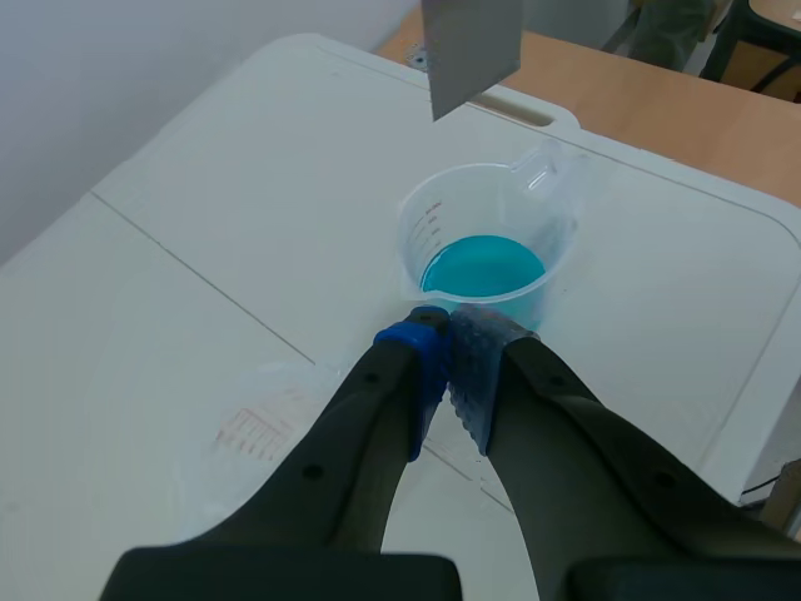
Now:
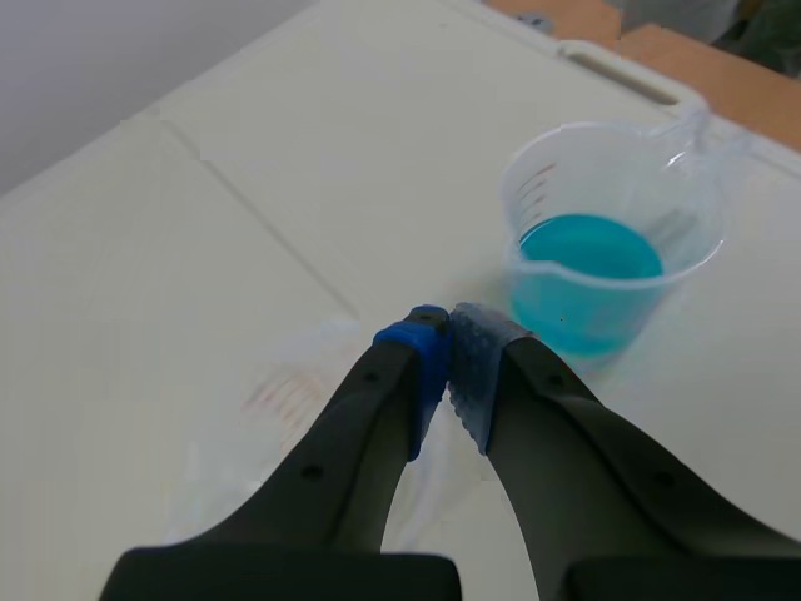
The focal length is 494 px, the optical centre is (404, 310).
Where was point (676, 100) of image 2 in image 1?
[550, 120]
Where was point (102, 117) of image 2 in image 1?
[39, 201]
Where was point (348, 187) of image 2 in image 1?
[277, 239]
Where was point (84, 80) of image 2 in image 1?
[17, 170]
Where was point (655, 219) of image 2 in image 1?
[534, 232]
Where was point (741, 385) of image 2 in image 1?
[623, 359]
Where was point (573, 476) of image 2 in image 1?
on the gripper
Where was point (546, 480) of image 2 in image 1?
on the gripper
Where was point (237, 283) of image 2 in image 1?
[189, 342]
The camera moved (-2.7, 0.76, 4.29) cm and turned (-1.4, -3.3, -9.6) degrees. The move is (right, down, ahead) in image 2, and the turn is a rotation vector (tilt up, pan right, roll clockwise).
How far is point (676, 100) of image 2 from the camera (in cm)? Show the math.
Same point in image 1: (550, 120)
Lens distortion: small
Without the rotation = (550, 120) rotated by (1.4, 3.3, 9.6) degrees = (615, 132)
Shift in x = 615 - 676 = -61 px
Pixels from centre = 615 - 404 = 211 px
Depth = (focal length · move right - pixels from centre · move ahead) / shift = (494 · (-2.7) - 211 · 4.29) / (-61) = (-1333.8 - 905.19) / (-61) = -2238.99 / (-61) = 36.7 cm
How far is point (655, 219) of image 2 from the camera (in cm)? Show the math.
Same point in image 1: (534, 232)
Lens distortion: small
Without the rotation = (534, 232) rotated by (1.4, 3.3, 9.6) degrees = (578, 244)
Shift in x = 578 - 655 = -77 px
Pixels from centre = 578 - 404 = 174 px
Depth = (focal length · move right - pixels from centre · move ahead) / shift = (494 · (-2.7) - 174 · 4.29) / (-77) = (-1333.8 - 746.46) / (-77) = -2080.26 / (-77) = 27.0 cm
